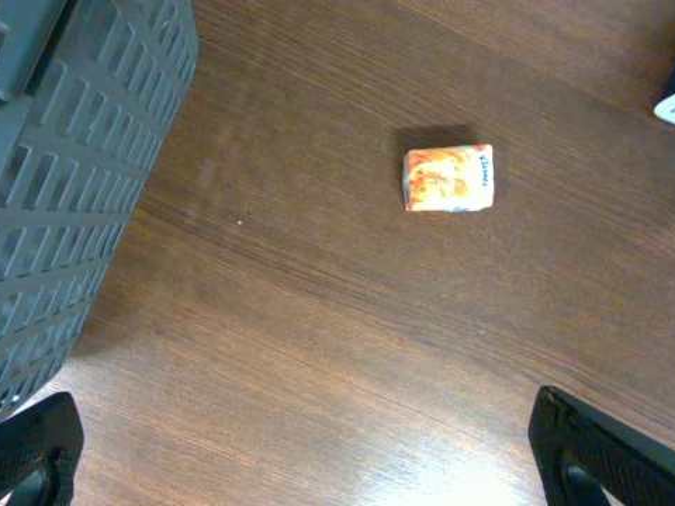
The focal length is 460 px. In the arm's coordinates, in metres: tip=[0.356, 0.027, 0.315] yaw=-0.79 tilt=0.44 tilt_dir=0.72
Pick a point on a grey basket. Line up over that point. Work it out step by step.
Grey basket: at (41, 189)
Where the gripper would land: (297, 286)
Offset right in the picture ≈ -0.123 m
Offset up in the picture ≈ 0.062 m
Picture right, in the arm's axes = (cos(yaw), sin(yaw)) = (cos(-0.79), sin(-0.79)) = (0.704, -0.710)
Picture up, in the arm's axes = (-sin(yaw), cos(yaw)) = (0.710, 0.704)
Move = offset right · picture right + offset up · picture up = -0.123 · (0.704, -0.710) + 0.062 · (0.710, 0.704) = (-0.043, 0.131) m
Target = tip + move = (0.356, 0.027) + (-0.043, 0.131) = (0.313, 0.158) m
Distance to move = √((-0.043)² + 0.131²) = 0.138 m
Lined up to begin with (within 0.02 m)? 0.138 ≥ 0.02, so no
